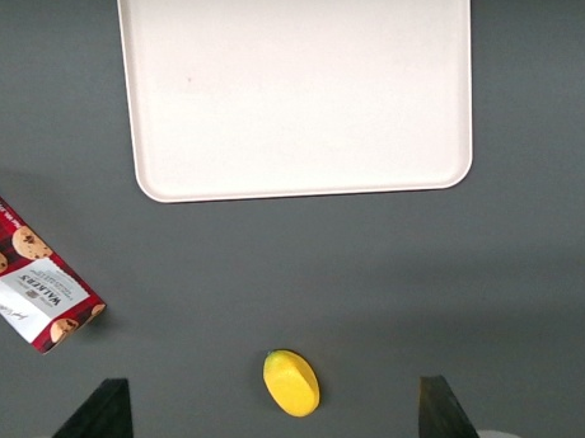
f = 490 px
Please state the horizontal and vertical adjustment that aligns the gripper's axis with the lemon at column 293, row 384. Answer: The alignment correction needed for the lemon at column 293, row 384 in the gripper frame is 0.2 cm left and 19.5 cm down.
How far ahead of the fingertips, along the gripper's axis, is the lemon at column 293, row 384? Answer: Measured along the approach axis, the fingertips are short of the lemon at column 293, row 384 by 36.6 cm.
